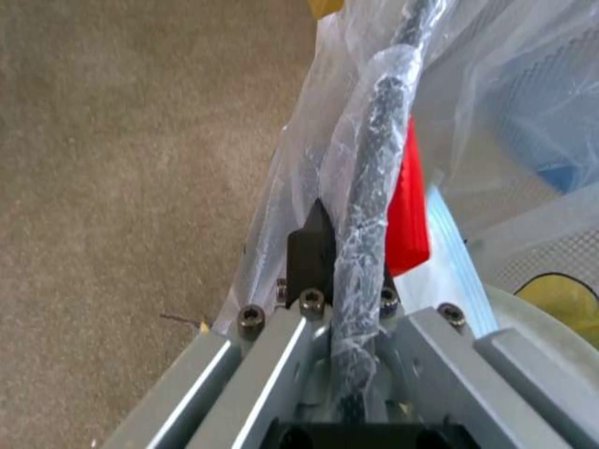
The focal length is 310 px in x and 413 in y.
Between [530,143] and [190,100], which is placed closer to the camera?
[530,143]

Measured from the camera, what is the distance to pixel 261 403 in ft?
0.224

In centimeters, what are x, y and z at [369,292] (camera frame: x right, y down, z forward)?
(2.2, 1.6, 9.6)

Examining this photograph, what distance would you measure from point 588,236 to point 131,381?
446mm

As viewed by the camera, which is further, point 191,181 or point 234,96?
point 234,96

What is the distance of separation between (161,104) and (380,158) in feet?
1.640

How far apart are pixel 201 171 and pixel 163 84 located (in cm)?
14.4

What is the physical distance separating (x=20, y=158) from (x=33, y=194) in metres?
0.047

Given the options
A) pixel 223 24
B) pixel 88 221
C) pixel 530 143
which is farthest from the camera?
pixel 223 24

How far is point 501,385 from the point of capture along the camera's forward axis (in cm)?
6.8

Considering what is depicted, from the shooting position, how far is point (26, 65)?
0.452 metres

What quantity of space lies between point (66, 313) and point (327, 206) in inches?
15.15

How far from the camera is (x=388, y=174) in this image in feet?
0.328

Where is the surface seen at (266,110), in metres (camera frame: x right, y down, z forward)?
(-0.061, -0.167, 0.582)

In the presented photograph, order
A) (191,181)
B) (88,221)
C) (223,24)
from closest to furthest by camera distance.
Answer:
(88,221)
(191,181)
(223,24)

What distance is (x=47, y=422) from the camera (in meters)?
0.326

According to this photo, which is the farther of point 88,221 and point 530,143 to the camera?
point 88,221

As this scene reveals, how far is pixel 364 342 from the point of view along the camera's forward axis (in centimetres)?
9.4

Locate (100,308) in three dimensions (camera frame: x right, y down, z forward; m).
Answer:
(-0.249, 0.077, 0.379)

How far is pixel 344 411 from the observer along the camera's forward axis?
0.093 meters

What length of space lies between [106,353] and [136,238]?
118 mm

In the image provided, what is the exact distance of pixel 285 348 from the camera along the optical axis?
0.082 metres

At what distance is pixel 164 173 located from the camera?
0.469 m
